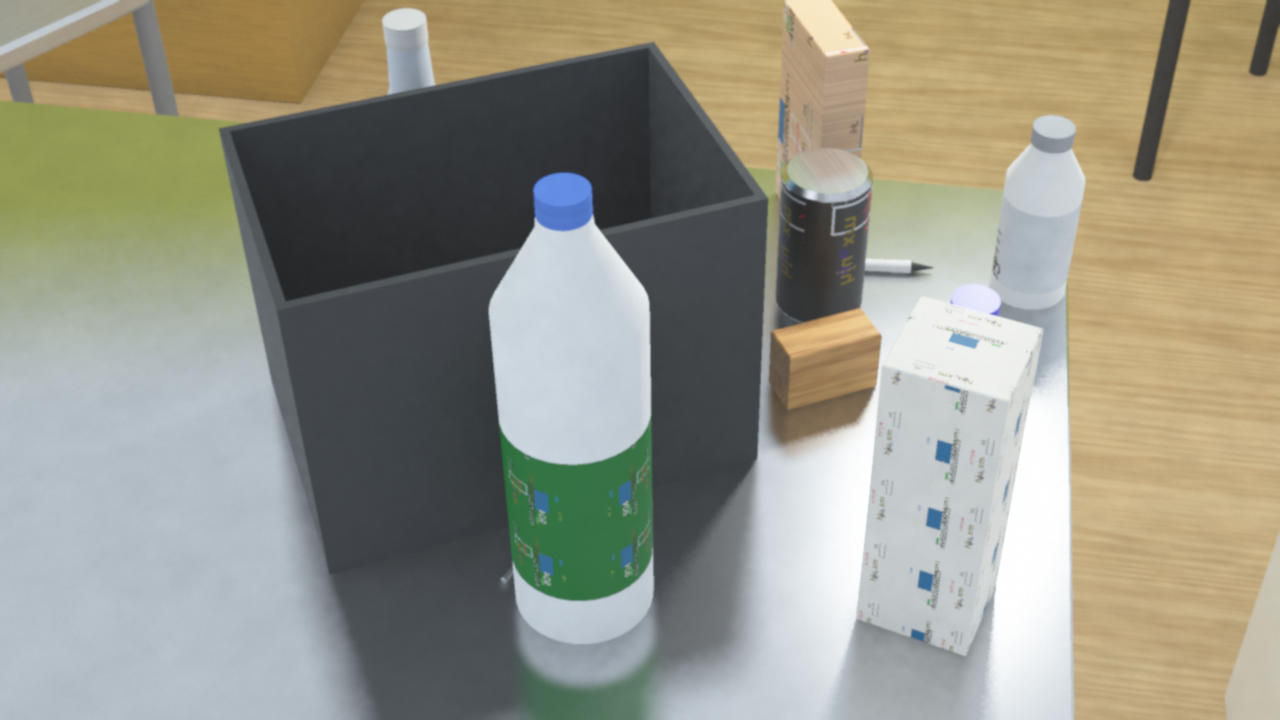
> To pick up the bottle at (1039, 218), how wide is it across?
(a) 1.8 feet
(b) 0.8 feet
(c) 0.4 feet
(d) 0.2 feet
(d)
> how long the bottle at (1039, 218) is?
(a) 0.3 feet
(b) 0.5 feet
(b)
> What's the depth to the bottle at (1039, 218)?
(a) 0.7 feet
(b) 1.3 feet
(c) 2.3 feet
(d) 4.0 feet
(d)
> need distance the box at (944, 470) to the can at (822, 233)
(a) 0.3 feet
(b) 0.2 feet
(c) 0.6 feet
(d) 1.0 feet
(d)
